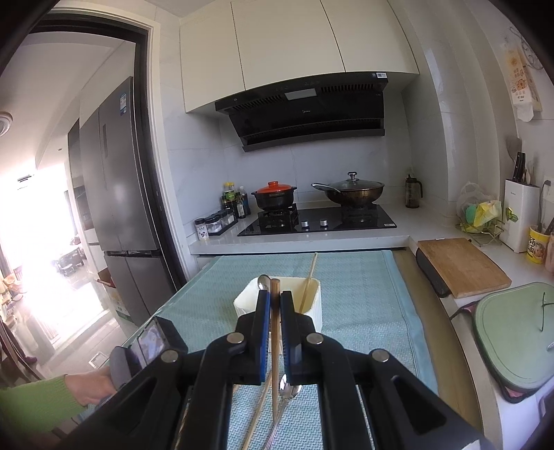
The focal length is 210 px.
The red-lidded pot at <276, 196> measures 20.0 cm across.
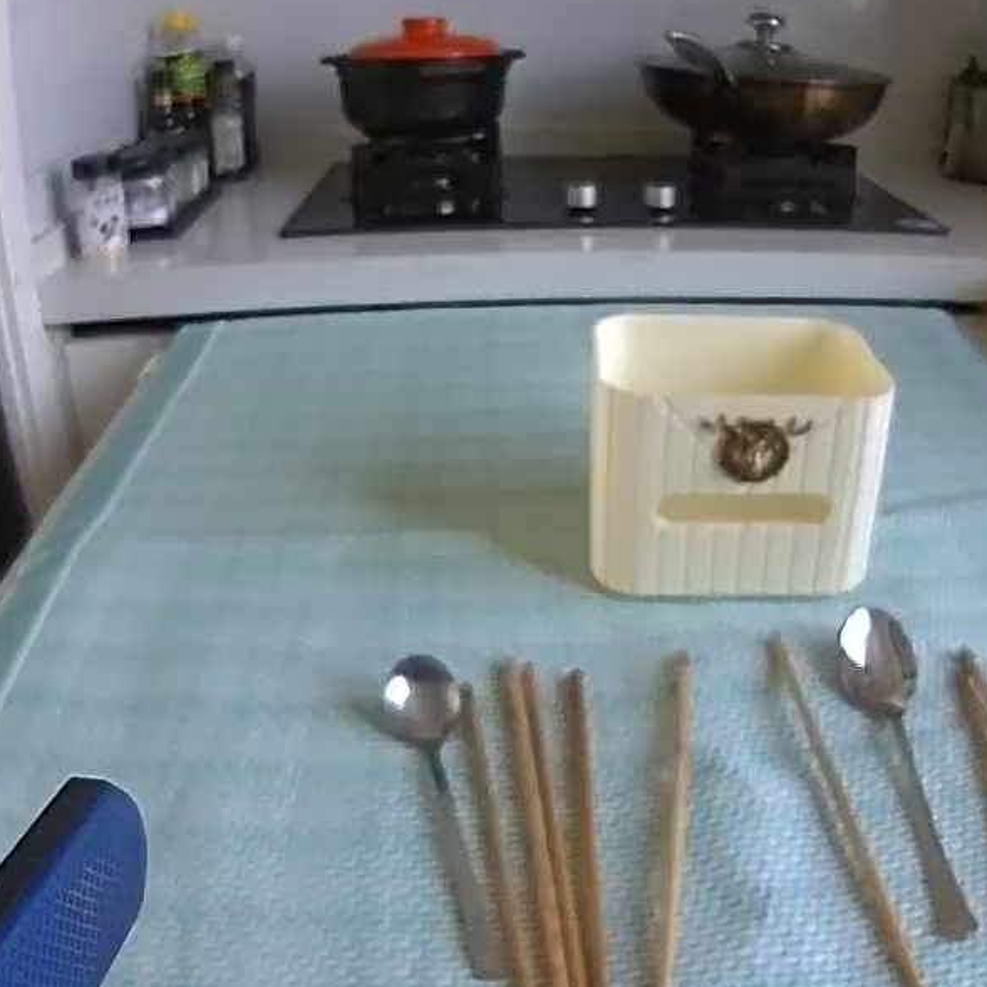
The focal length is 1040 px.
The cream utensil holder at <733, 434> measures 15.5 cm across.
